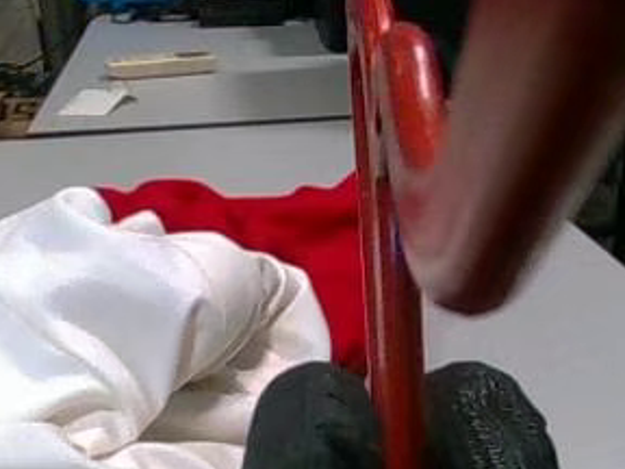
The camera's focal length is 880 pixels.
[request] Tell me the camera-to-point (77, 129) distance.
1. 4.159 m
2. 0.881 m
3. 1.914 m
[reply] 2. 0.881 m
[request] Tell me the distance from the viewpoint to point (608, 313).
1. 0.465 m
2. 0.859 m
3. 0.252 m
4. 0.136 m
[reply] 1. 0.465 m
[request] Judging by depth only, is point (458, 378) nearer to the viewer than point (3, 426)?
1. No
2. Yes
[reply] 2. Yes
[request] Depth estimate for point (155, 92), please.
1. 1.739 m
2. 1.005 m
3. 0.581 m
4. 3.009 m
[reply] 2. 1.005 m
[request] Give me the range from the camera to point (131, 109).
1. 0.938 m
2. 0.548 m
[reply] 1. 0.938 m
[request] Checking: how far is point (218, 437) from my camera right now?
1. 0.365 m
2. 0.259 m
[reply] 2. 0.259 m
